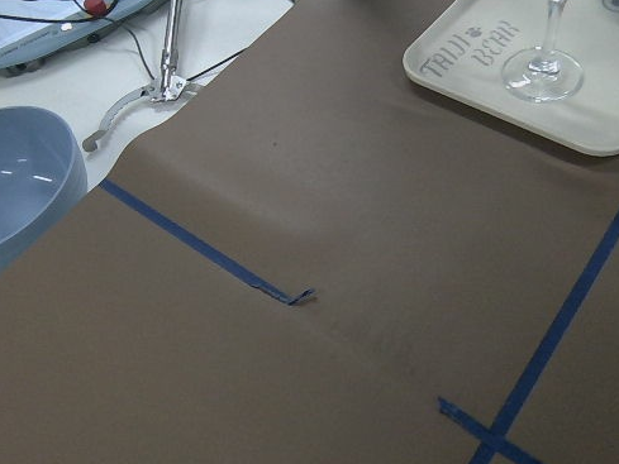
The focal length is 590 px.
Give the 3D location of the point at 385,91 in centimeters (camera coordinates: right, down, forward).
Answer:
(7.3, -13.4, 55.7)

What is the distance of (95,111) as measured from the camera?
760mm

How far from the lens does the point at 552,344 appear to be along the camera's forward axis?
0.399 metres

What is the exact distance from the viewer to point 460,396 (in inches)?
15.39

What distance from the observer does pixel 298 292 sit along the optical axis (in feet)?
1.492

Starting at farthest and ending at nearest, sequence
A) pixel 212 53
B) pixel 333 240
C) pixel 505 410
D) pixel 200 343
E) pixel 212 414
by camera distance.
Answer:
pixel 212 53 > pixel 333 240 > pixel 200 343 > pixel 212 414 > pixel 505 410

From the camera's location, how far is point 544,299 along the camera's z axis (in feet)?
1.369

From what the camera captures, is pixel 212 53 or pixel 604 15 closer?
pixel 604 15

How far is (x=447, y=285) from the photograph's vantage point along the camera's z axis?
436mm

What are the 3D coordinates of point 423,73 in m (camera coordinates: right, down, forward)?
(0.109, -0.151, 0.557)

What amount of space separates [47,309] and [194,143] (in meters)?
0.196

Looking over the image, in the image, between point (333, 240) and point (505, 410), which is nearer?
point (505, 410)

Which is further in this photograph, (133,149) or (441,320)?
(133,149)

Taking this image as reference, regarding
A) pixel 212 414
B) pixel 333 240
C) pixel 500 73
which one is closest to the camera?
pixel 212 414

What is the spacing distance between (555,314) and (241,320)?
0.744ft

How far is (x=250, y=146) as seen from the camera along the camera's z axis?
21.59 inches

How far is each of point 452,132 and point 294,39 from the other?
0.213 metres

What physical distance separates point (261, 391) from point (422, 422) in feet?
0.368

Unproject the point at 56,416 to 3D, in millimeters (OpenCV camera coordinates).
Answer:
(-183, 133, 433)

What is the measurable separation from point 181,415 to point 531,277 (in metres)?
0.268

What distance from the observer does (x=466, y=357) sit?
404mm

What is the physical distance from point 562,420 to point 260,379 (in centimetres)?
20.1

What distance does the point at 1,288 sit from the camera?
0.505 m
